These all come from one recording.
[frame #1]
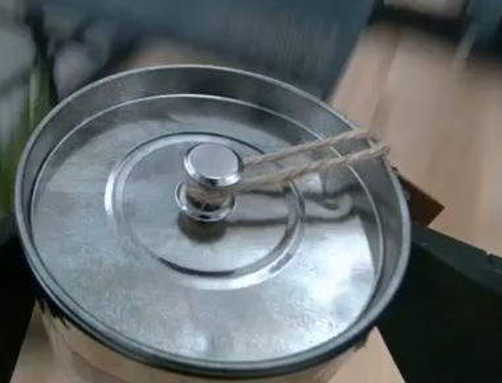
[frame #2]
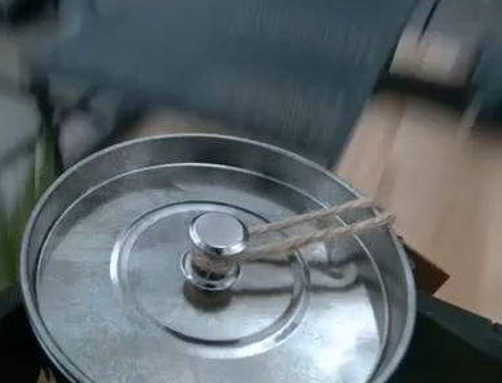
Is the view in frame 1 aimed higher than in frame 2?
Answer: no
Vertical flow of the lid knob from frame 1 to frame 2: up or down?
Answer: down
